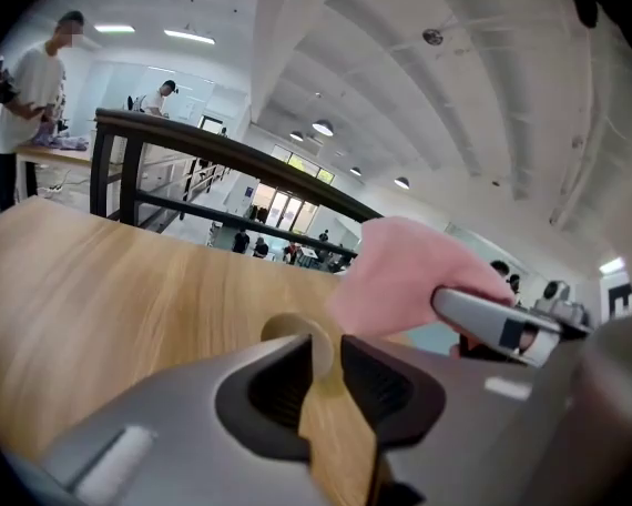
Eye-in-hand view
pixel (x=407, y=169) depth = 5.81 m
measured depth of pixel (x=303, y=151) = 6.44 m
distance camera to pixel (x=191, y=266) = 0.31 m
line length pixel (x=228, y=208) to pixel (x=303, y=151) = 4.14 m
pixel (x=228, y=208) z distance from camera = 7.11 m
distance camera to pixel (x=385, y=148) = 5.38 m
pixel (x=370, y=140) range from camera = 5.34 m
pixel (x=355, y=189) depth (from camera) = 7.51 m
